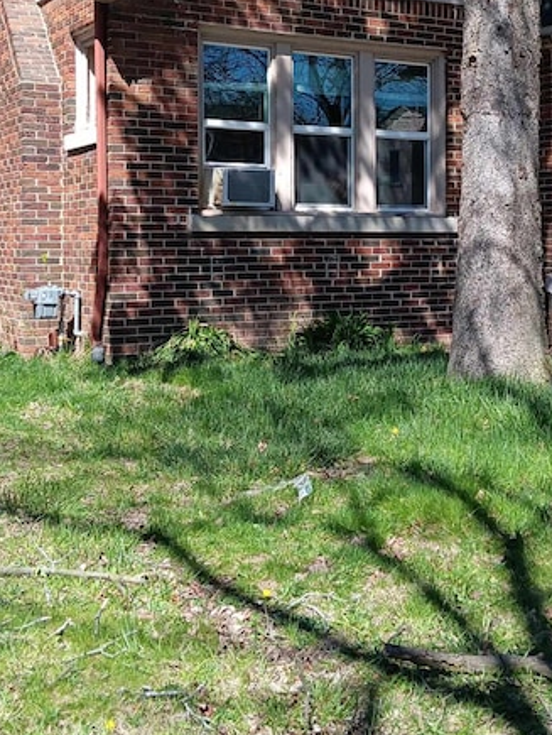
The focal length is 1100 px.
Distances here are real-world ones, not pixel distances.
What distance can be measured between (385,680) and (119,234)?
6353mm

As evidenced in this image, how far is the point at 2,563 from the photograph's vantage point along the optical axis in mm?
4844

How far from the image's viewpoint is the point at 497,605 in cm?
447

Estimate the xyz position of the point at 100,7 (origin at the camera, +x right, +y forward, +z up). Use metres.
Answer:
(-1.53, 9.43, 3.11)

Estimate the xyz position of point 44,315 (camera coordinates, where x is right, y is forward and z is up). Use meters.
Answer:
(-2.16, 10.61, 0.51)

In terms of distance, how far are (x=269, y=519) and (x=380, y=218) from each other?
612cm

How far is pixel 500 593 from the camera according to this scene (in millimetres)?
4538

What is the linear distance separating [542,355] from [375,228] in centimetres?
394

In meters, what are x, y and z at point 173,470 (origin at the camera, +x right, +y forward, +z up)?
(-0.54, 6.10, -0.54)

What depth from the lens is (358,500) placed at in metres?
5.26

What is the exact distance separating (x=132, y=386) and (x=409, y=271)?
3.58 metres

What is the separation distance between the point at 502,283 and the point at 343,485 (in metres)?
2.30

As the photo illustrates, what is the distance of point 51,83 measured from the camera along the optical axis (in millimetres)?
10852

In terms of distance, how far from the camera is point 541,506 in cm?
509

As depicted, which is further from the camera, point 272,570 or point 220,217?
point 220,217

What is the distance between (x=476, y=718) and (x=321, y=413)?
3.11m

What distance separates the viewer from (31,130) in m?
10.8

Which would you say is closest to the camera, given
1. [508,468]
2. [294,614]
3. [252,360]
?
[294,614]

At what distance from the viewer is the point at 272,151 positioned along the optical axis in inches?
407

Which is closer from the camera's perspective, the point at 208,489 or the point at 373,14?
the point at 208,489

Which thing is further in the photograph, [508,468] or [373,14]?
[373,14]

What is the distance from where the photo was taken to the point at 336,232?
10.6 metres

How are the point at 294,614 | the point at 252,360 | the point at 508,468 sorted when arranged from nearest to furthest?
the point at 294,614, the point at 508,468, the point at 252,360
